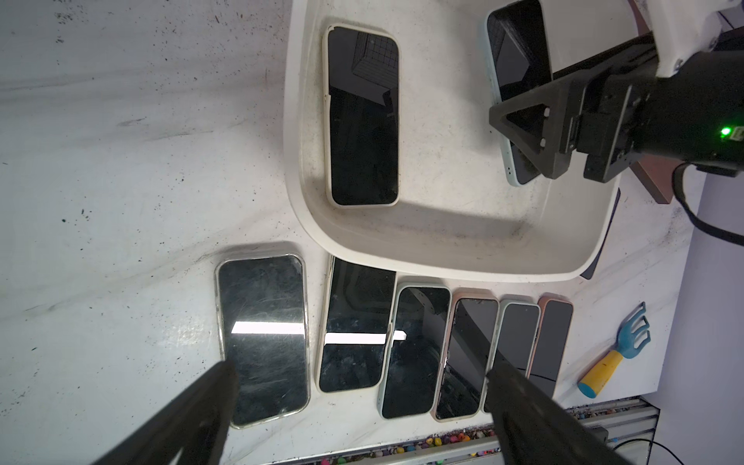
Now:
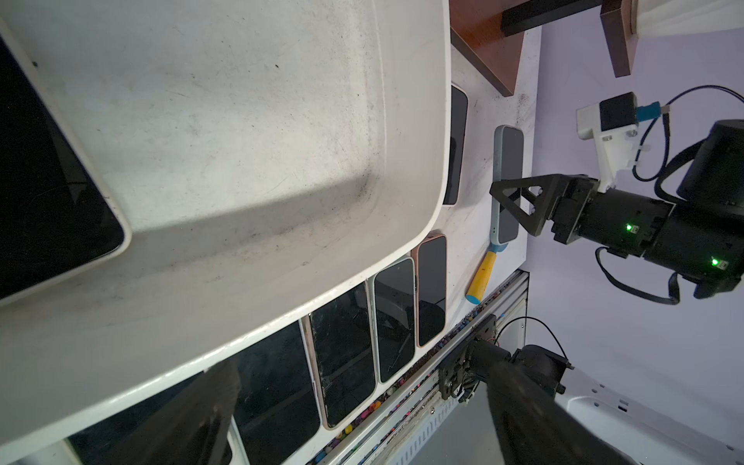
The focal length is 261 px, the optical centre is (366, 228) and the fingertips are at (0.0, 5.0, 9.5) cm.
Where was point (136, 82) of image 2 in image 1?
[426, 123]
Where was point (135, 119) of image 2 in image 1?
[418, 141]
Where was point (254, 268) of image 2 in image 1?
[442, 248]
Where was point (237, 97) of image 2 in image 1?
[465, 143]
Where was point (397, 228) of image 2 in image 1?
[547, 262]
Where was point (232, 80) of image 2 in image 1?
[466, 133]
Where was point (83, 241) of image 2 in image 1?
[381, 193]
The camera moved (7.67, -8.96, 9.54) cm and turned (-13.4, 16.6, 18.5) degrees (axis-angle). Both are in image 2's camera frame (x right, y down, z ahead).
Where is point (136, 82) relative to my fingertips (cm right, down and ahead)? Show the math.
Same point in image 1: (426, 123)
Lens distortion: small
Corrected for the turn = (426, 123) rotated by (13.4, -16.6, -18.5) degrees = (301, 41)
Shift in x = 301 - 136 = 165 px
Pixels from centre = 301 - 366 = -65 px
Depth = (focal length · move right - pixels from centre · move ahead) / shift = (261 · 7.67 - (-65) · 9.54) / 165 = (2001.87 - (-620.1)) / 165 = 2621.97 / 165 = 15.9 cm
Right of the camera ≈ -14.0 cm
Down from the camera ≈ -8.4 cm
Offset = (right, down, depth) - fingertips = (-14.0, -8.4, 15.9) - (0.0, 5.0, 9.5) = (-14.0, -13.4, 6.4) cm
Between the fingers? no
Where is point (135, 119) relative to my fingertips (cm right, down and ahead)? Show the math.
Same point in image 1: (418, 141)
Lens distortion: small
Corrected for the turn = (418, 141) rotated by (13.4, -16.6, -18.5) degrees = (300, 65)
Shift in x = 300 - 135 = 165 px
Pixels from centre = 300 - 366 = -66 px
Depth = (focal length · move right - pixels from centre · move ahead) / shift = (261 · 7.67 - (-66) · 9.54) / 165 = (2001.87 - (-629.64)) / 165 = 2631.51 / 165 = 15.9 cm
Right of the camera ≈ -14.1 cm
Down from the camera ≈ -6.3 cm
Offset = (right, down, depth) - fingertips = (-14.1, -6.3, 15.9) - (0.0, 5.0, 9.5) = (-14.1, -11.3, 6.4) cm
Between the fingers? no
